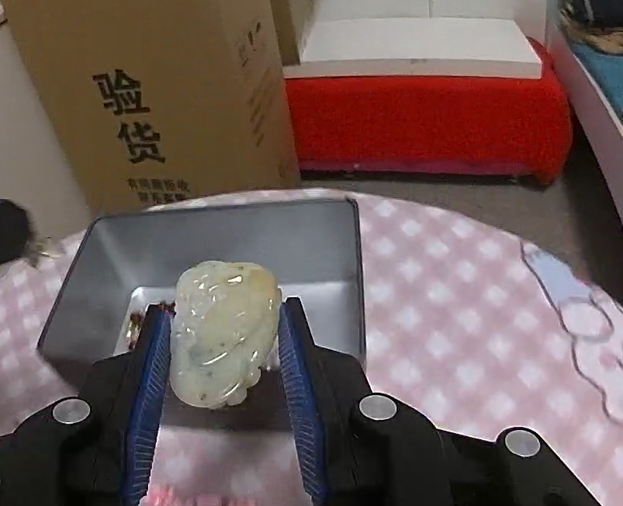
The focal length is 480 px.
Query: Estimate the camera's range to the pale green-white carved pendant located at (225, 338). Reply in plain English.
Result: From where the picture was taken, the pale green-white carved pendant located at (225, 338) is about 12 centimetres away.
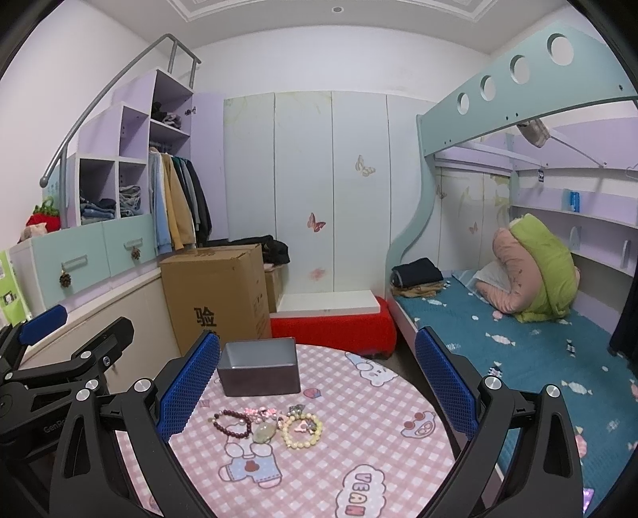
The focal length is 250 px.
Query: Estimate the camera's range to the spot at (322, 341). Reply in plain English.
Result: From where the picture was taken, the spot at (322, 341) is about 149 centimetres away.
